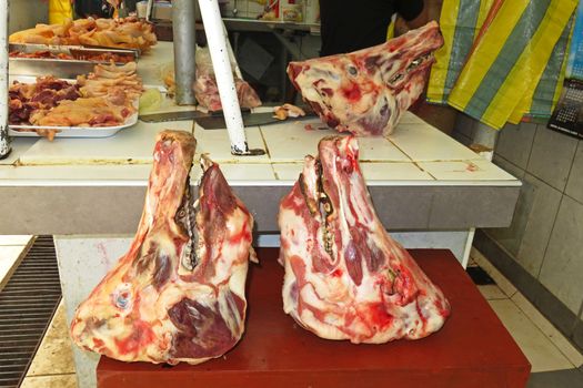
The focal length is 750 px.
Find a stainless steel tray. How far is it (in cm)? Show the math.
Position in the image: (59, 63)
Edge pixels: (9, 63), (137, 55)
Span in pixels = sqrt((137 - 9)^2 + (63 - 55)^2) = 128 px
True span ≈ 45.5 cm
Distance from the camera = focal length * true span / span in pixels = 750 * 45.5 / 128 = 266.6 cm
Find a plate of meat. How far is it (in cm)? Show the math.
Position in the image: (76, 103)
Edge pixels: (10, 112), (139, 95)
Span in pixels = sqrt((139 - 10)^2 + (112 - 95)^2) = 130 px
True span ≈ 33.2 cm
Distance from the camera = focal length * true span / span in pixels = 750 * 33.2 / 130 = 191.5 cm
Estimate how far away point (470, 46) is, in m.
3.19
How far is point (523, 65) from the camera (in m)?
2.96
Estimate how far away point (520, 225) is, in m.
3.34
